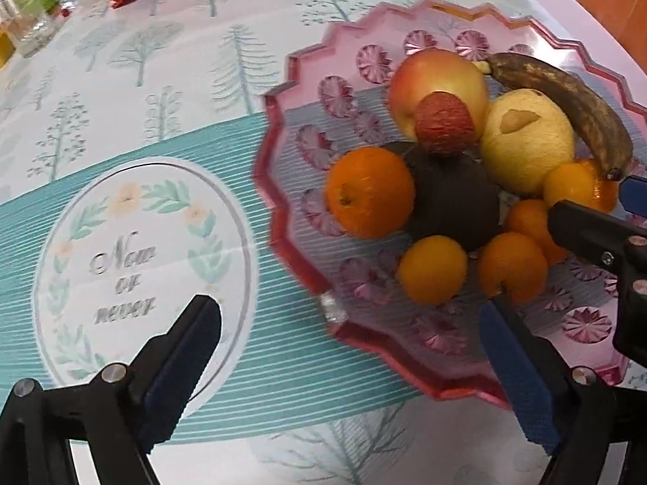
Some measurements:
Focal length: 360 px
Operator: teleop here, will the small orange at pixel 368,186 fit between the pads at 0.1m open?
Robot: yep
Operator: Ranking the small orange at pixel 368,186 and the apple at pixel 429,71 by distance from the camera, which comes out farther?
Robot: the apple
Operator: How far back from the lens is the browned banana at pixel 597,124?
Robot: 0.176m
